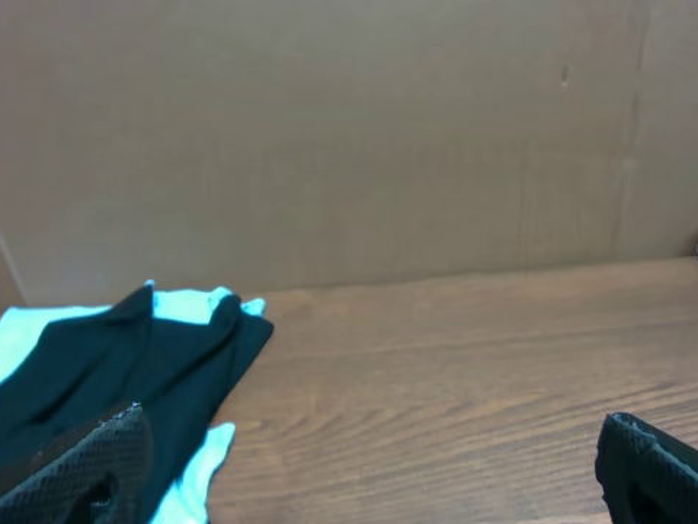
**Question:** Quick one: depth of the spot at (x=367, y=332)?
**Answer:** 53.6 cm

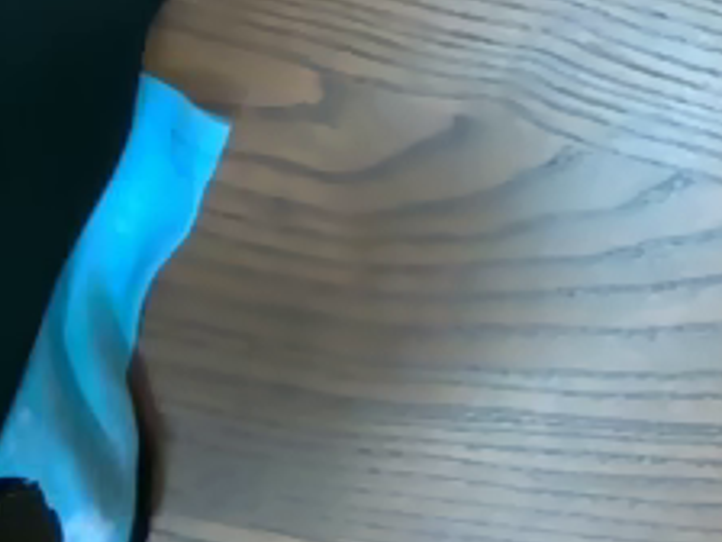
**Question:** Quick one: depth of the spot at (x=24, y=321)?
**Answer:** 27.0 cm

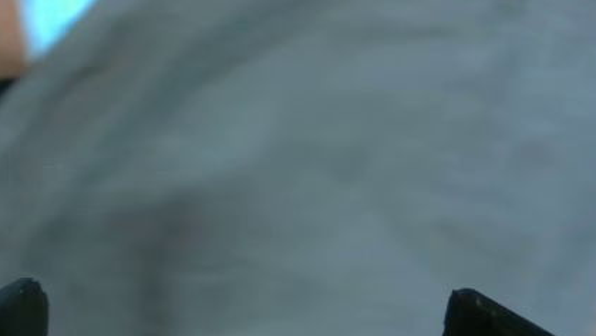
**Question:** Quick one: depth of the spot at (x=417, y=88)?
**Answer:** 24.3 cm

